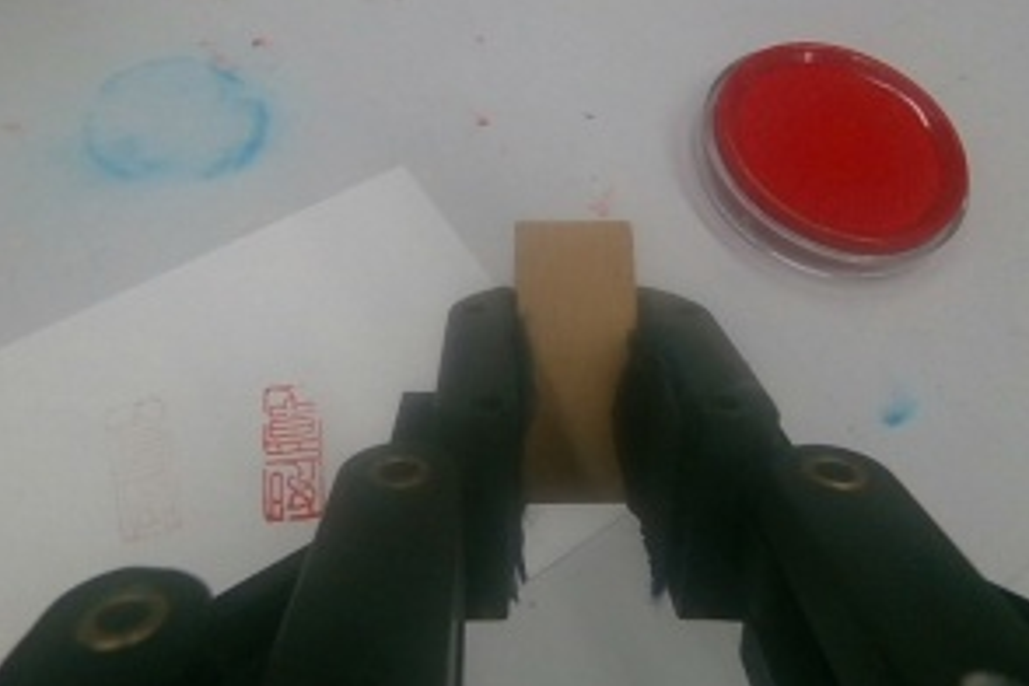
Please work out how wide the round red dish is. (Unit: centimetres) Just the number. Answer: 7.6
What distance is the round red dish from the camera at? (Unit: centimetres) Just the number. Answer: 22.0
